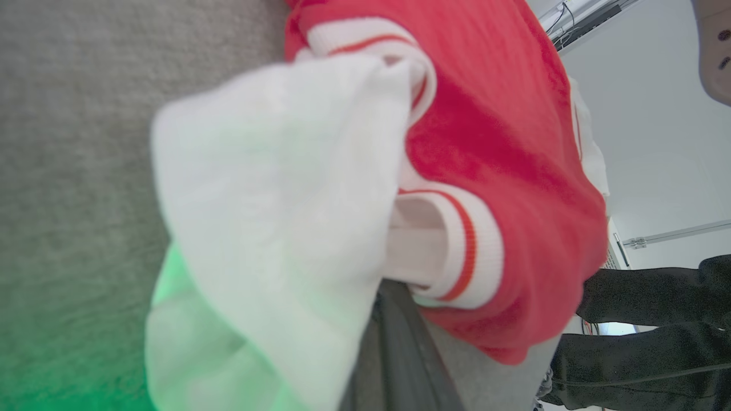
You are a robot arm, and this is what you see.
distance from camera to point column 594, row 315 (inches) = 36.6
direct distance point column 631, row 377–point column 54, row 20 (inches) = 34.0
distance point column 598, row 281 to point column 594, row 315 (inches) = 4.8
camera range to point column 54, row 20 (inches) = 2.4
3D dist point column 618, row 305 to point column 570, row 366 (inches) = 18.0
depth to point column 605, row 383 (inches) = 21.7
